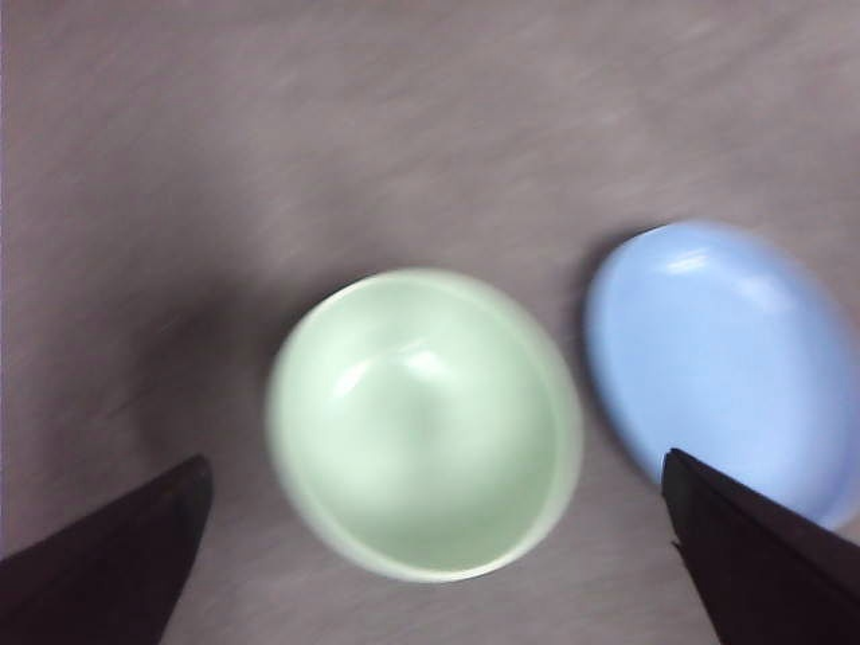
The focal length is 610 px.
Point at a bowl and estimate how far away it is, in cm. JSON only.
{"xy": [426, 423], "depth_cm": 32.0}
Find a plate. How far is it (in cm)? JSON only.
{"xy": [726, 364], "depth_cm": 40.0}
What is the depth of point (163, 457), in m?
0.28
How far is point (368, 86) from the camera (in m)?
0.40
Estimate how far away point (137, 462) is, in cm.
27.3
